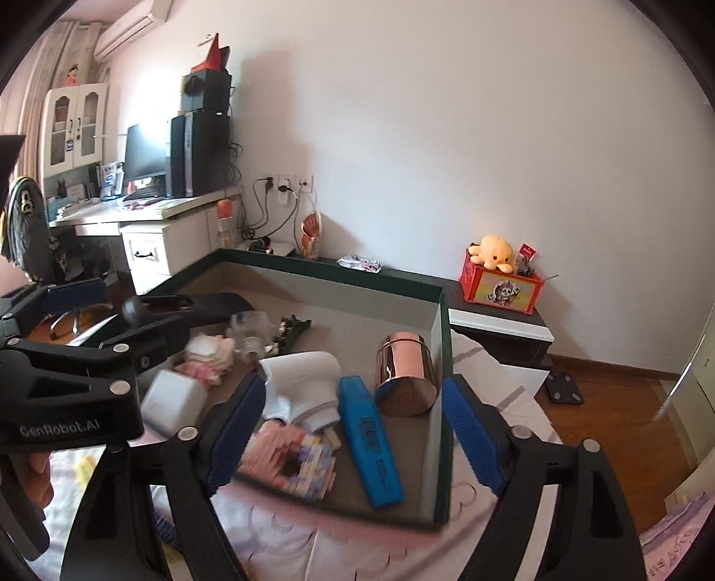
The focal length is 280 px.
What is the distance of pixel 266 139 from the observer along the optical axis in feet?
3.53

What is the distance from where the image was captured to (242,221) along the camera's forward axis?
126.9 cm

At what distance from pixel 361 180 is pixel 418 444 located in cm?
113.1

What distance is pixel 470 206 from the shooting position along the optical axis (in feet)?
3.49

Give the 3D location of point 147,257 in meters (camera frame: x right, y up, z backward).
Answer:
(-0.801, 0.191, -0.847)

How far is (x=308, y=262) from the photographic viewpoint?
0.993 ft

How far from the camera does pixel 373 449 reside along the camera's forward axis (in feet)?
0.51

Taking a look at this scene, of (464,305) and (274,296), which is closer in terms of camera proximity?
(274,296)

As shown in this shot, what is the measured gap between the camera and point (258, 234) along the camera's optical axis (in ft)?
4.28

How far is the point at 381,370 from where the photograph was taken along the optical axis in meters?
0.20

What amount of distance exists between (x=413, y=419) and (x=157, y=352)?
17.8 centimetres

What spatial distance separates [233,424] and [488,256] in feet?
3.52

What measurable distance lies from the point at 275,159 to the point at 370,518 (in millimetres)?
1339

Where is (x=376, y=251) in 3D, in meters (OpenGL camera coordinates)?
(0.109, 0.253, -1.254)

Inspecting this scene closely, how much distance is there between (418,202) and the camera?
110.4cm

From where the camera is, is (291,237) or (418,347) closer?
(418,347)

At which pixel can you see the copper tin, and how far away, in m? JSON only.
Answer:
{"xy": [405, 373], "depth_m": 0.182}

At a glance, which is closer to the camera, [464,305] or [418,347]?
[418,347]
